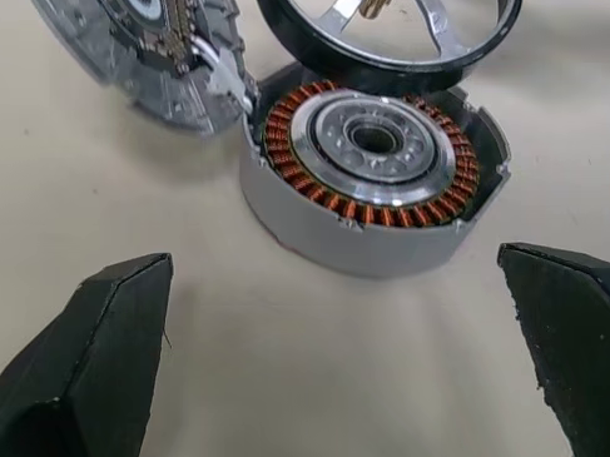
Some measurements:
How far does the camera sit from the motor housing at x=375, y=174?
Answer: Approx. 0.137 m.
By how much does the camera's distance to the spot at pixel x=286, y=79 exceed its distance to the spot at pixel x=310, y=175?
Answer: Approx. 0.021 m.
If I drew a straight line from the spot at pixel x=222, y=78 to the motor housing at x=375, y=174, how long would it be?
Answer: Approx. 0.049 m.
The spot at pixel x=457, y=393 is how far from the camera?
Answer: Approx. 0.128 m.
